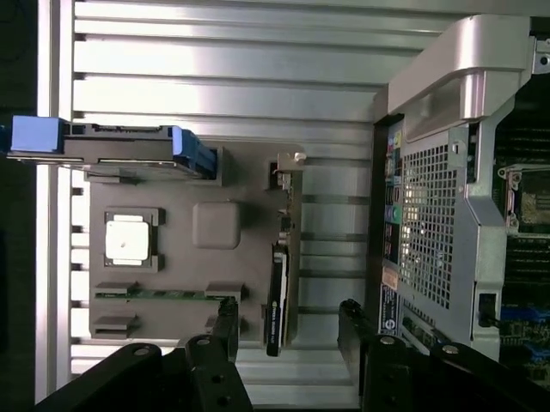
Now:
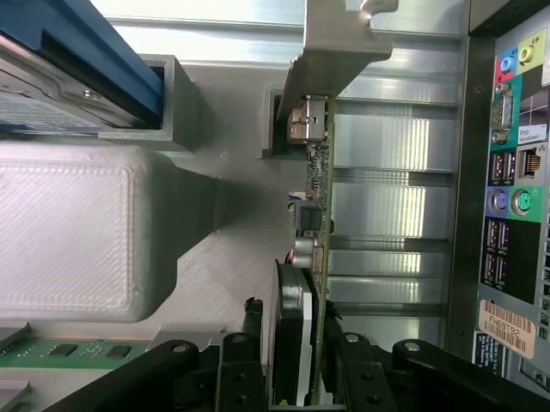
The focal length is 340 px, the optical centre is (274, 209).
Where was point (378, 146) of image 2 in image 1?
[328, 182]
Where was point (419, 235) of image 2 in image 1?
[353, 232]
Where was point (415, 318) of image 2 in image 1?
[351, 279]
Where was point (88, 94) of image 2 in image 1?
[195, 173]
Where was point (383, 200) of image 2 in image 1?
[332, 212]
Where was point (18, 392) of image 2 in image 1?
[132, 318]
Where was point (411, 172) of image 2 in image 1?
[348, 197]
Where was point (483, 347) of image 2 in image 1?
[385, 293]
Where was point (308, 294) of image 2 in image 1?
[284, 254]
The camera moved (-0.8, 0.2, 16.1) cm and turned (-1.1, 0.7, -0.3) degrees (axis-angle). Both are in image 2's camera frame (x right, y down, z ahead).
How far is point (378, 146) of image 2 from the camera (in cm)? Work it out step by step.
Match in image 1: (328, 182)
Lens distortion: small
With the camera's turn undone = (328, 182) rotated by (1.1, -0.7, 0.3) degrees = (324, 176)
Disparity in x = 324 - 378 = -54 px
Pixels from centre = 324 - 274 = 50 px
Depth = (focal length * move right - pixels from centre * move ahead) / disparity = (340 * (-0.8) - 50 * 16.1) / (-54) = (-272 - 805) / (-54) = -1077 / (-54) = 19.9 cm
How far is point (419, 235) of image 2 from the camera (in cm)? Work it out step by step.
Match in image 1: (353, 232)
Lens distortion: small
With the camera's turn undone = (353, 232) rotated by (1.1, -0.7, 0.3) degrees = (348, 226)
Disparity in x = 348 - 419 = -71 px
Pixels from centre = 348 - 274 = 74 px
Depth = (focal length * move right - pixels from centre * move ahead) / disparity = (340 * (-0.8) - 74 * 16.1) / (-71) = (-272 - 1191.4) / (-71) = -1463.4 / (-71) = 20.6 cm
